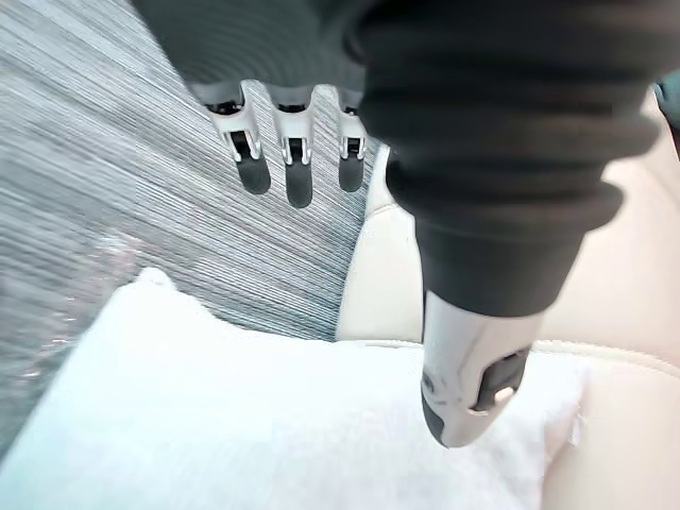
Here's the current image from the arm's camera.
Report the depth value at point (x=527, y=372). Report lengths in metres. Answer in a sentence. -> The camera depth at point (x=527, y=372) is 0.215 meters.
How far away from the viewer does point (x=301, y=99) sit? Report lengths in metres. Answer in a sentence. -> The distance between the camera and point (x=301, y=99) comes out to 0.131 meters.
Point (x=482, y=101) — depth? Report lengths in metres. Answer in a sentence. -> Point (x=482, y=101) sits 0.051 meters from the camera.
Compute the depth of point (x=463, y=319) in camera coordinates. Report lengths in metres. Answer in a sentence. -> The photo places point (x=463, y=319) at a depth of 0.073 meters.
Let me know the depth of point (x=385, y=458). Report lengths in metres. Answer in a sentence. -> The estimated depth of point (x=385, y=458) from the camera is 0.166 meters.
